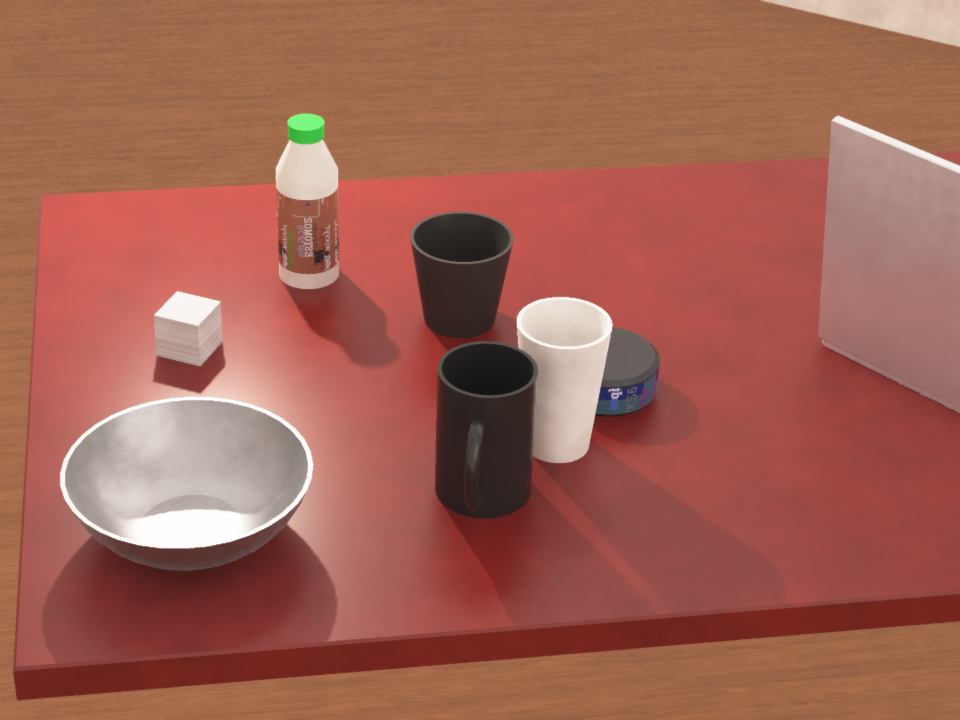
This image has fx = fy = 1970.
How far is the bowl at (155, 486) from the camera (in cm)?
136.9
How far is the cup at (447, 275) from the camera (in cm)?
161.6
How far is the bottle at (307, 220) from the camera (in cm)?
173.2
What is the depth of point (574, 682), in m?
2.434
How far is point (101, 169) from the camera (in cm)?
348.6
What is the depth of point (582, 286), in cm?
171.9
